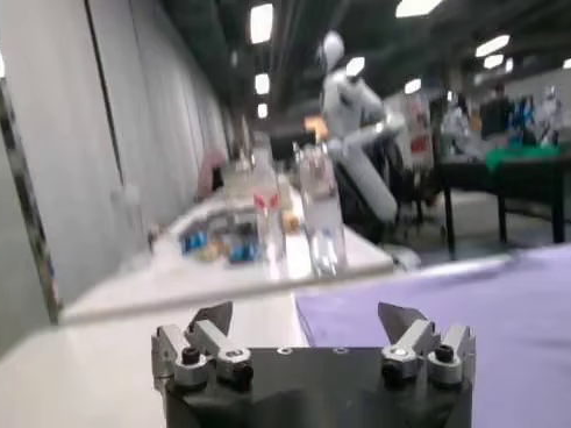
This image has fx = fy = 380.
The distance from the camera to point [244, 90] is 4.32 meters.
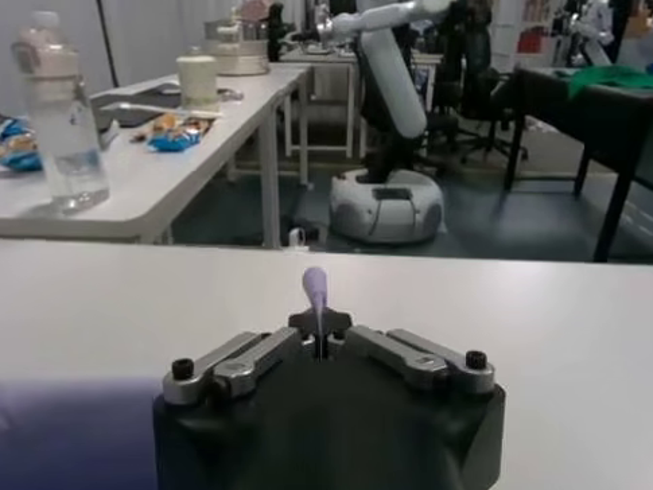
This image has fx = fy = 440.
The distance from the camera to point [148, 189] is 0.62 meters.
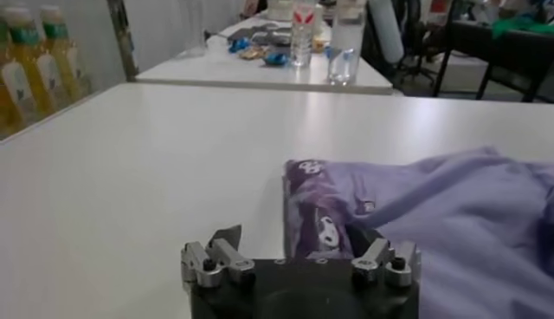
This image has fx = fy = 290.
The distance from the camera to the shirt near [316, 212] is 0.25 meters.
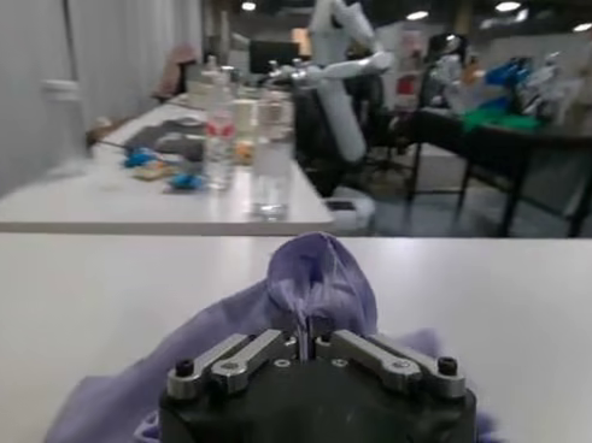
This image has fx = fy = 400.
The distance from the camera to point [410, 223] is 2.80 meters.
